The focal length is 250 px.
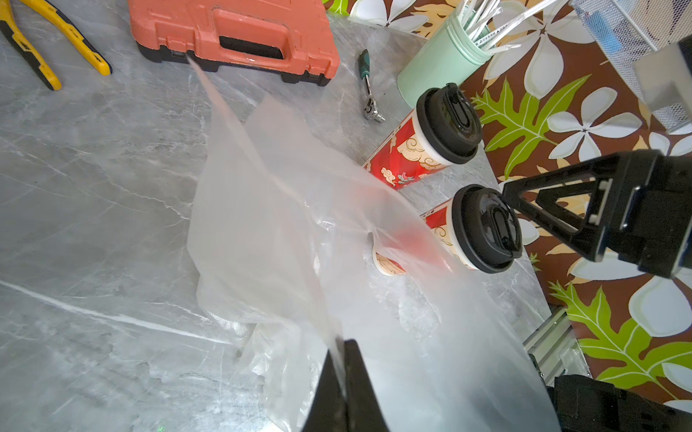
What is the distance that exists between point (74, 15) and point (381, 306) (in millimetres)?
511

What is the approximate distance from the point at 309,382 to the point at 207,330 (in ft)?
0.412

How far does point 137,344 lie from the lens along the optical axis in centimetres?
23.2

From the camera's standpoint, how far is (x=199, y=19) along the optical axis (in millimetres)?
294

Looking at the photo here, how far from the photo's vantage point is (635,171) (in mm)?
148

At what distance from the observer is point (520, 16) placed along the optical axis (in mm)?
444

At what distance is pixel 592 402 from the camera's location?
33.2 centimetres

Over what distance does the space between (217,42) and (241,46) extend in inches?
1.98

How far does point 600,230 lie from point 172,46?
0.438 m

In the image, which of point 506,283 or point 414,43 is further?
point 414,43

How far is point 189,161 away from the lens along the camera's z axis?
29.9 centimetres

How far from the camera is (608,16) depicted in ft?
1.349

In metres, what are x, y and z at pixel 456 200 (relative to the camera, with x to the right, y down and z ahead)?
(0.113, -0.015, 0.259)

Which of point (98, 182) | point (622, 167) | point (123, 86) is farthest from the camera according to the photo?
point (123, 86)

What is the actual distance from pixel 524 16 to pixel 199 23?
20.73 inches

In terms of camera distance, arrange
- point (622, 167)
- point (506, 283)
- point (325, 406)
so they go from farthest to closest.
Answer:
point (506, 283)
point (622, 167)
point (325, 406)

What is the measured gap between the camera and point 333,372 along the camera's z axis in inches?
3.01

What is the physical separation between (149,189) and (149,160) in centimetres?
3.4

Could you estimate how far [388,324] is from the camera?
36.7 cm

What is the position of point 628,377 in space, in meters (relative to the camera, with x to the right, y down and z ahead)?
(0.597, 0.319, 0.539)

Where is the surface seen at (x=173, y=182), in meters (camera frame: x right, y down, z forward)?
(-0.199, -0.036, 0.284)

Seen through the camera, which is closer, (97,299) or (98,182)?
(97,299)

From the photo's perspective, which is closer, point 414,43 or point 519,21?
point 519,21
